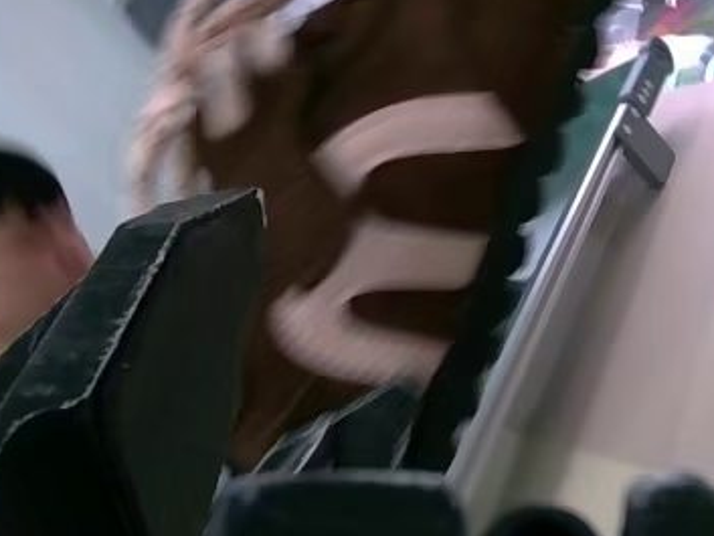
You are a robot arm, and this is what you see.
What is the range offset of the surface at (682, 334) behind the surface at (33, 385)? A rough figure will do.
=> 421 mm
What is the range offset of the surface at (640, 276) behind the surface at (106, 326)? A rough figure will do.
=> 490 mm
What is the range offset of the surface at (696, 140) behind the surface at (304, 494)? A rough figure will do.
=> 564 mm
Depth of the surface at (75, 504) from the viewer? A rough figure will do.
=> 66 mm
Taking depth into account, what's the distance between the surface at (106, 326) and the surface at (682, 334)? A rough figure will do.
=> 475 mm
